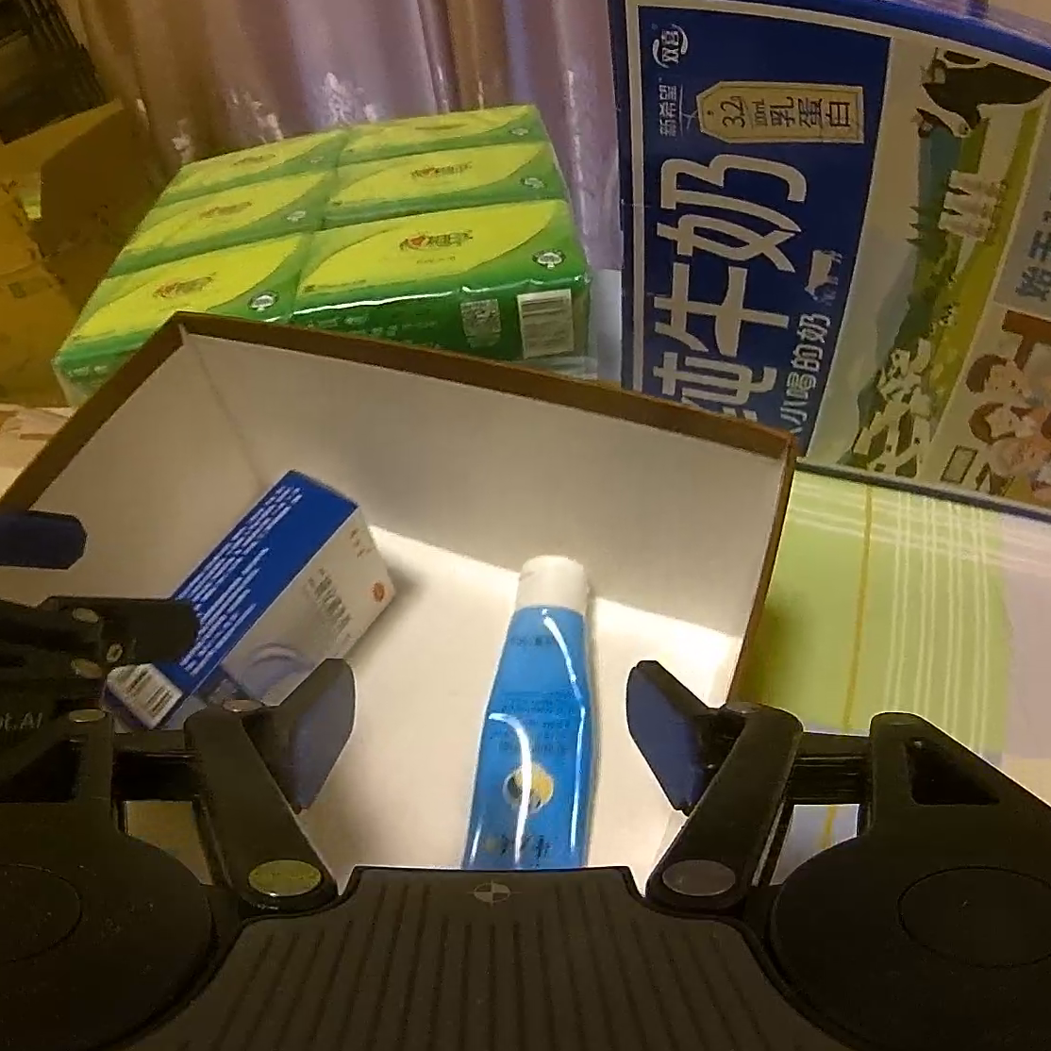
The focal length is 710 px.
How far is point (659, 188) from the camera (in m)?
0.24
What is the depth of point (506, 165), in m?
0.37
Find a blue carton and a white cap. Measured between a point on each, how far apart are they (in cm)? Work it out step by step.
Blue carton: at (276, 580), depth ≈ 24.3 cm
White cap: at (553, 583), depth ≈ 27.6 cm
Offset across the image ≈ 10.1 cm
Depth offset = 27.6 − 24.3 = 3.3 cm
Straight-line distance = √(offset across the image² + depth offset²) = √(10.1² + 3.3²) = 10.6 cm
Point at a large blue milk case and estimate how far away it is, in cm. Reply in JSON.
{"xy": [899, 259], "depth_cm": 22.7}
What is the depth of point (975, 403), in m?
0.26
